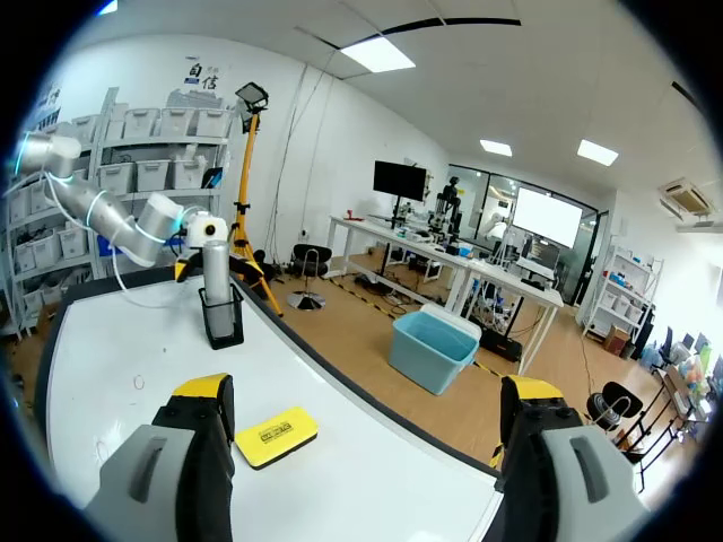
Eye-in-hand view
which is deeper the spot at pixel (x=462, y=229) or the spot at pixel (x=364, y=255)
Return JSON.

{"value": "spot at pixel (x=462, y=229)"}

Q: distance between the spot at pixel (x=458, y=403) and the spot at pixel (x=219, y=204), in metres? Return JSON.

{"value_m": 2.43}

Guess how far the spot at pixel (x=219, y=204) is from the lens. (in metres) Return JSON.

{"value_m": 1.75}

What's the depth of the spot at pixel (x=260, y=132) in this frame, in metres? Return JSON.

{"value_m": 2.05}

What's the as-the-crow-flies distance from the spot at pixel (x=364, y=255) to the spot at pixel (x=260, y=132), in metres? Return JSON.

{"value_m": 2.58}

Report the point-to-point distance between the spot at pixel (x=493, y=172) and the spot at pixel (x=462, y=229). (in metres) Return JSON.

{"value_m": 1.67}

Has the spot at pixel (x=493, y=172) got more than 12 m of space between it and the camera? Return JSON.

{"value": false}

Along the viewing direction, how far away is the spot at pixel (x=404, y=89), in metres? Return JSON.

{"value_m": 2.55}

